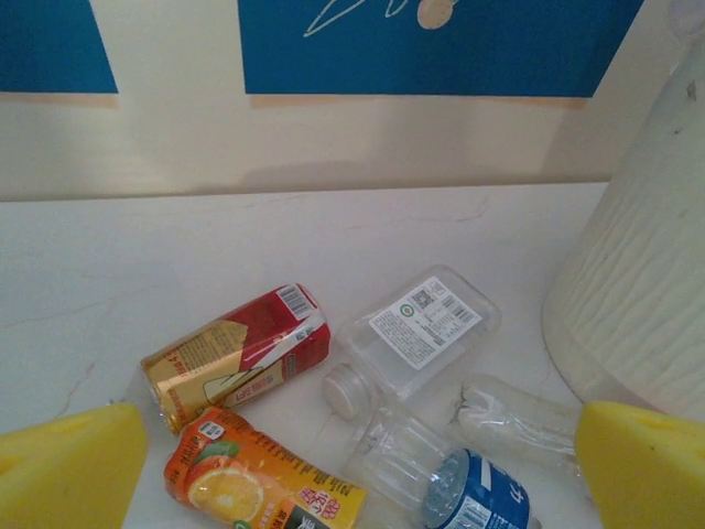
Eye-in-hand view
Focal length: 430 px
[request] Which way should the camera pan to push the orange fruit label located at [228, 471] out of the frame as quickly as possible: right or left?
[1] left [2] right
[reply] 2
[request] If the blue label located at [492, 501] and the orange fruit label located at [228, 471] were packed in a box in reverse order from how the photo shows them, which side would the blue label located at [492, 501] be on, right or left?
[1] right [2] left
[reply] 2
